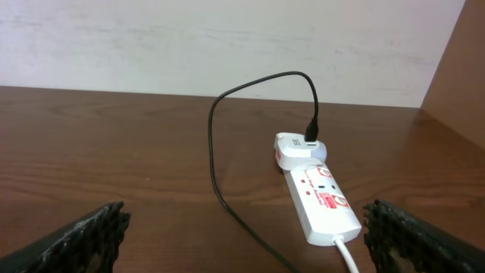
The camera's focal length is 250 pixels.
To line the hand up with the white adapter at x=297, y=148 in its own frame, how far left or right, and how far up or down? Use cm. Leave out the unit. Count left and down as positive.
(-7.8, 8.8)
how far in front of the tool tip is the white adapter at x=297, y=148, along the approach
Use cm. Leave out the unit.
23.5
